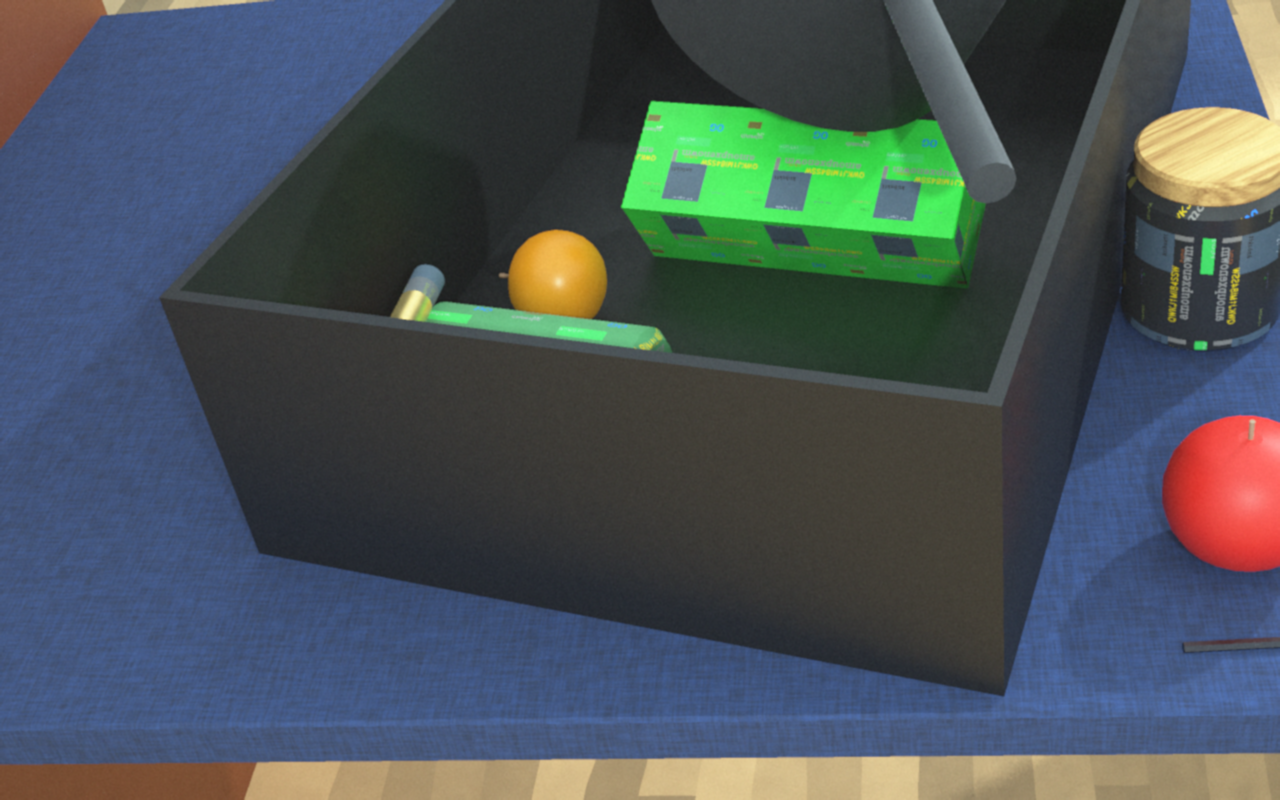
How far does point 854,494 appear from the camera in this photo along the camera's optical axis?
2.343ft

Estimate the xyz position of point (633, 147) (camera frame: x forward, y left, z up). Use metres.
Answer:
(1.178, 0.005, 0.176)

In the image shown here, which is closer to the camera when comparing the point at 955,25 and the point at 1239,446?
the point at 1239,446

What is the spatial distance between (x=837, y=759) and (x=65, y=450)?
0.905 m

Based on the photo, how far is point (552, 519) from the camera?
79.8cm

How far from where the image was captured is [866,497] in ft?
2.338

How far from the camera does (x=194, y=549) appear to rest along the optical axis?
3.008 ft

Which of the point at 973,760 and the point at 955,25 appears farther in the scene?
the point at 973,760

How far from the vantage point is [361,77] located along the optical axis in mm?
1328

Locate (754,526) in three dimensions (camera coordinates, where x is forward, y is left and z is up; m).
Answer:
(0.749, -0.051, -0.056)

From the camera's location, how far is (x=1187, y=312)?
2.974ft

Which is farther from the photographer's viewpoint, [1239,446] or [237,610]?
[237,610]

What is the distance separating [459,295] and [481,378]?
1.043 ft

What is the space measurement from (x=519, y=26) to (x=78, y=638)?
47.6 centimetres

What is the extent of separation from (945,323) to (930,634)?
27.1 centimetres

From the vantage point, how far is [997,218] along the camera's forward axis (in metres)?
1.048

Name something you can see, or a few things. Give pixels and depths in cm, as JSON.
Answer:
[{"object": "box", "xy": [802, 196], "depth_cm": 97.7}]

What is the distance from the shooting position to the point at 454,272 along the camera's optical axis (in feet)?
3.458
